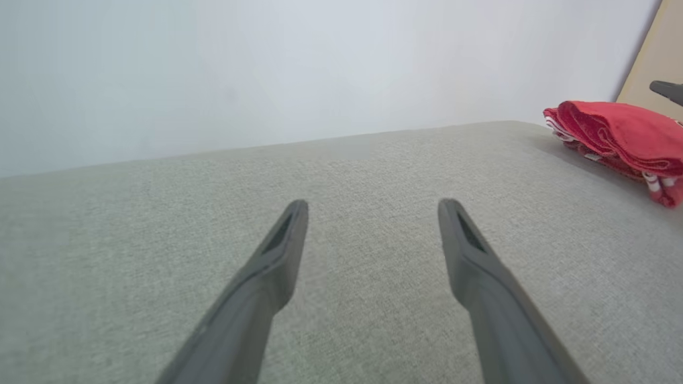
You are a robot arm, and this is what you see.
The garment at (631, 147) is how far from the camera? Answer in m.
Close to 0.303 meters.

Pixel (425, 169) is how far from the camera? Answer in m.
Close to 0.305 meters.

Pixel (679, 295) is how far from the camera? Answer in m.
Close to 0.179 meters.

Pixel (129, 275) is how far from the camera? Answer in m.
Close to 0.154 meters.

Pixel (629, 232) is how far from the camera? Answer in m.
Close to 0.237 meters.

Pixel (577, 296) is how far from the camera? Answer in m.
Close to 0.169 meters.

